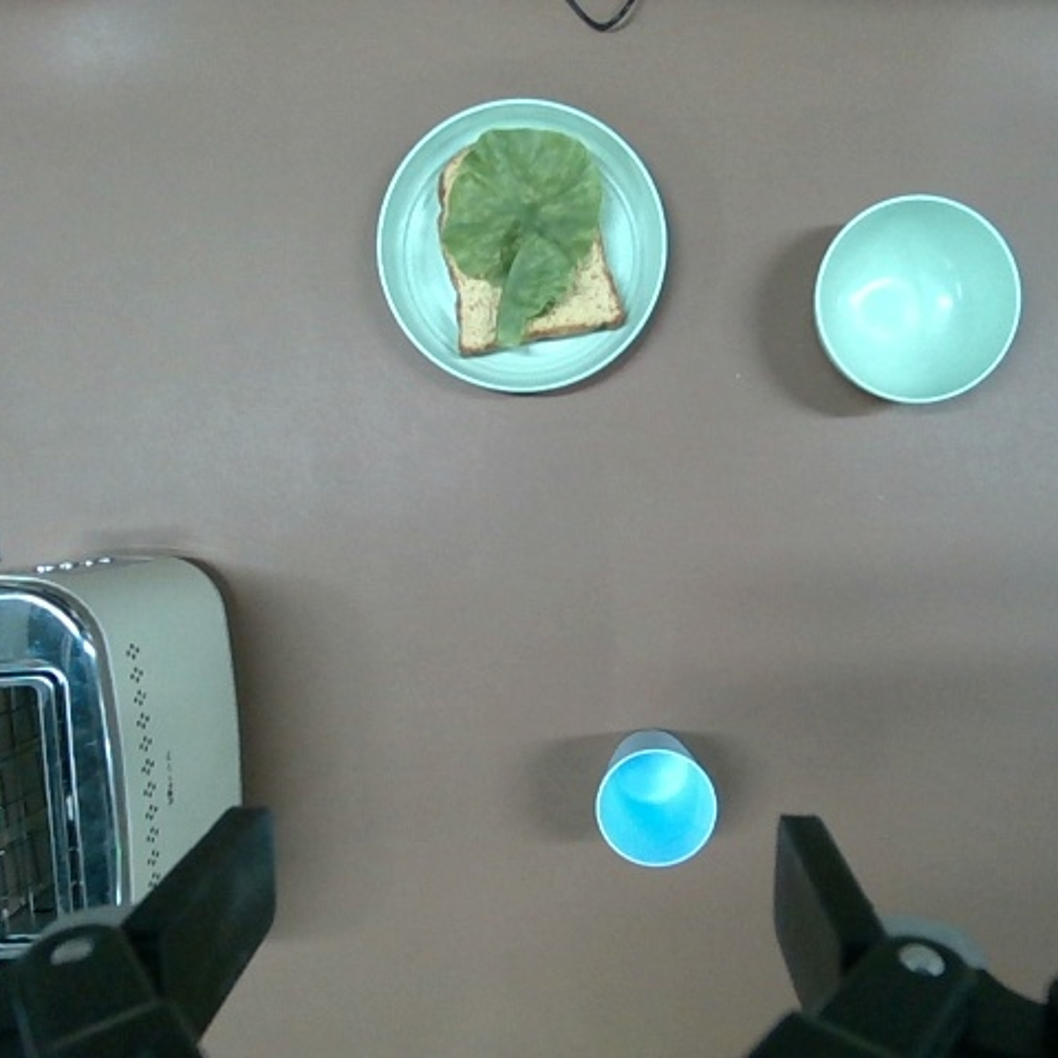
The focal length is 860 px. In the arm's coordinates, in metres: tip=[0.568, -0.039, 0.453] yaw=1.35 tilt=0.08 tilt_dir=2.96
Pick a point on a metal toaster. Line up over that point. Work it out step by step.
Metal toaster: at (76, 682)
Spot straight below the gripper: (569, 616)
Error right in the image ≈ -0.259 m
Error up in the image ≈ -0.012 m
Image right, in the arm's axes = (cos(yaw), sin(yaw)) = (cos(1.35), sin(1.35)) = (0.219, 0.976)
Image up, in the arm's axes = (-sin(yaw), cos(yaw)) = (-0.976, 0.219)
Move = error right × image right + error up × image up = -0.259 × (0.219, 0.976) + (-0.012) × (-0.976, 0.219) = (-0.045, -0.255) m
Goal = tip + move = (0.568, -0.039) + (-0.045, -0.255) = (0.523, -0.294) m
Length of the move = √((-0.045)² + (-0.255)²) = 0.259 m
Lined up to begin with (within 0.02 m)? 0.259 ≥ 0.02, so no
